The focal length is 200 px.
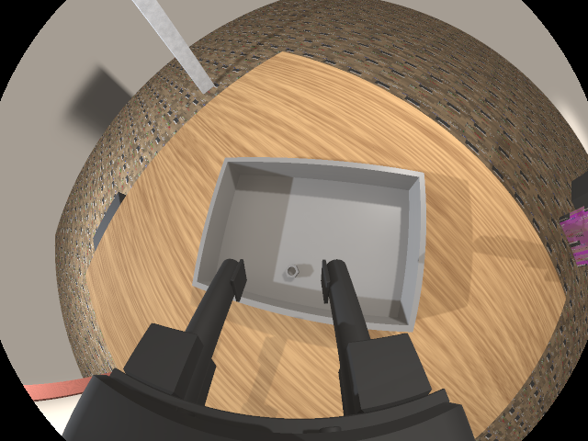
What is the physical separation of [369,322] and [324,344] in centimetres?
6.4

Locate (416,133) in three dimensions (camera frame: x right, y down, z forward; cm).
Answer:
(17.1, -12.1, 21.9)

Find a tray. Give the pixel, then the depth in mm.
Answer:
[317,227], 213 mm

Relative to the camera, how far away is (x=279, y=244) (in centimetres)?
21.7

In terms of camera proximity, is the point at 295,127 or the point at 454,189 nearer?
the point at 454,189

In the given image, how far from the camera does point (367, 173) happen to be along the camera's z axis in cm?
18.9

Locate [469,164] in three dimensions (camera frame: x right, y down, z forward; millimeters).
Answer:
(247, -78, 191)

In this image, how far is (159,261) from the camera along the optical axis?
25.2cm

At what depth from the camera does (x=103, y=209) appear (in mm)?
1590

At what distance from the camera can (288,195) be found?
0.230m

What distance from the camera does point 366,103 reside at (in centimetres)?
24.8

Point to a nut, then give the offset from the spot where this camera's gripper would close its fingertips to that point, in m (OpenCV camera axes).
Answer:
(288, 273), offset (0.001, 0.024, 0.083)

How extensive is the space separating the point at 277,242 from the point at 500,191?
325 mm

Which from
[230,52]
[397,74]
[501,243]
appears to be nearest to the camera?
[501,243]

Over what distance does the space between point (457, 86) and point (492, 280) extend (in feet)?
6.614

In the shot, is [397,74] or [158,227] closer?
[158,227]

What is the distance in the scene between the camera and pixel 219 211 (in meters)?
0.219

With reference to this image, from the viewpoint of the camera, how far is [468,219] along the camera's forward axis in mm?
177

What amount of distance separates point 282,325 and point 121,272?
32.8 cm
